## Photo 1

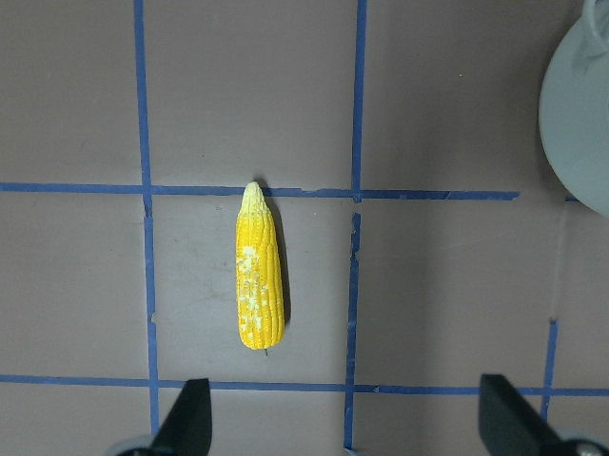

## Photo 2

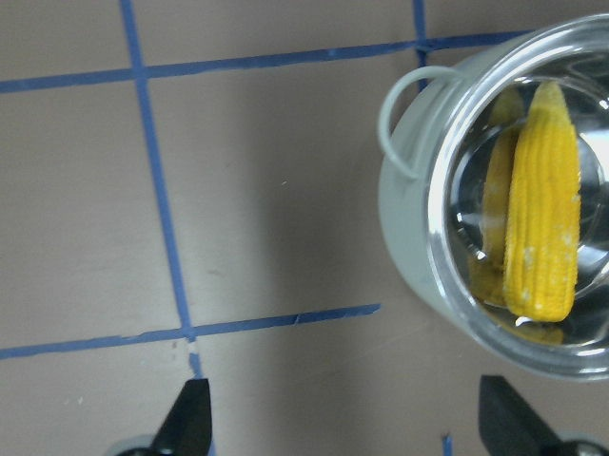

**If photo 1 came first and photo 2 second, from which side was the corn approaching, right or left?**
Left

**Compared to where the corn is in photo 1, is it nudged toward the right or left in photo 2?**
Right

